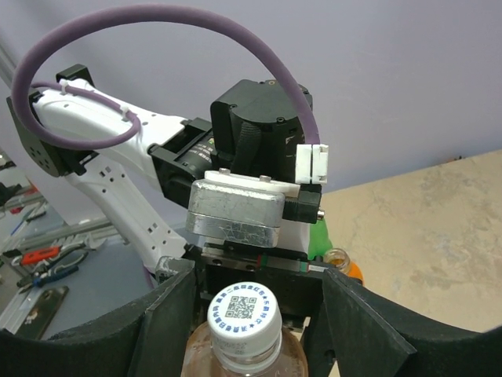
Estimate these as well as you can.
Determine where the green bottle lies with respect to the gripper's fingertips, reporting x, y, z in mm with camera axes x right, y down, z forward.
(94, 38, 415)
